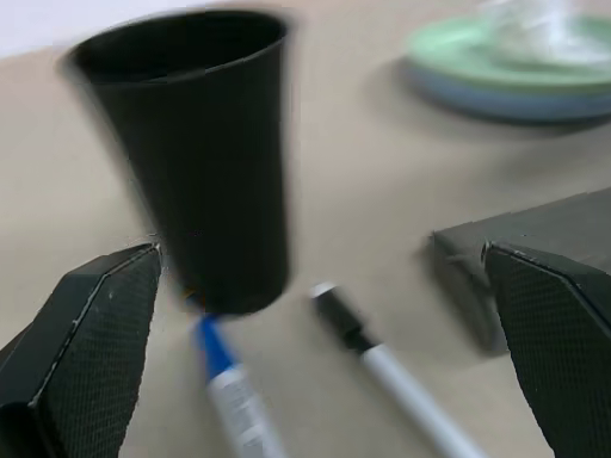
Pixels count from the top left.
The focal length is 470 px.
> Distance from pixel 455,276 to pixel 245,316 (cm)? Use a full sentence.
A string stretched from pixel 245,316 to pixel 455,276 would measure 9.5 cm.
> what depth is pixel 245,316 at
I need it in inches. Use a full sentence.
Along the camera's viewing axis, pixel 245,316 is 8.4 in out.
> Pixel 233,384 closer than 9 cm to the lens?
No.
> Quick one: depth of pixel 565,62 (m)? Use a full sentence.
In this image, the depth of pixel 565,62 is roughly 0.353 m.
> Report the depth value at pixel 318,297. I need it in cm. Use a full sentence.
Pixel 318,297 has a depth from the camera of 21.4 cm.
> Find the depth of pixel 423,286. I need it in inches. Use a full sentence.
From where the picture was taken, pixel 423,286 is about 8.6 in away.
